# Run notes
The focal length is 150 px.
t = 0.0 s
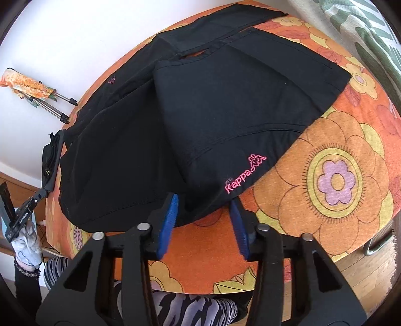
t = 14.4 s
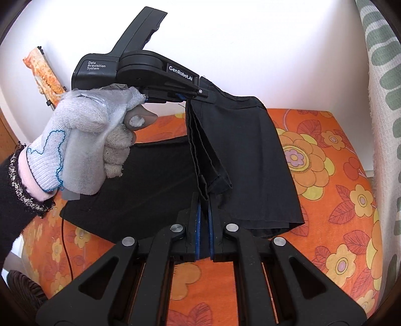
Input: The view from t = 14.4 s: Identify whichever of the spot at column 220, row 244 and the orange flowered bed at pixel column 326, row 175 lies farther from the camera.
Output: the orange flowered bed at pixel column 326, row 175
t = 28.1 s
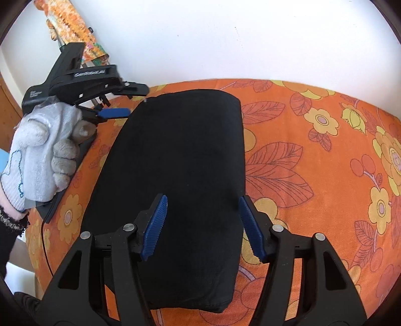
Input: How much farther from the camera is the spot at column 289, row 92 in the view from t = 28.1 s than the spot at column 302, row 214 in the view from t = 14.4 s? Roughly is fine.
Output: 0.06 meters
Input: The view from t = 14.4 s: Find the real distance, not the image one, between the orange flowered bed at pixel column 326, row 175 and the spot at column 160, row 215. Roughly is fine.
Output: 0.28 meters
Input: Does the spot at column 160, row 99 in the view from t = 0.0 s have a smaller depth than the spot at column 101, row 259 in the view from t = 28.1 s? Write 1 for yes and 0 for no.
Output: 0
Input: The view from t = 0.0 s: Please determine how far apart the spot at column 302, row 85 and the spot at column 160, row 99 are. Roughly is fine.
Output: 0.16 meters
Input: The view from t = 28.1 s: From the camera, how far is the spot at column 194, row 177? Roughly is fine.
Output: 0.14 meters
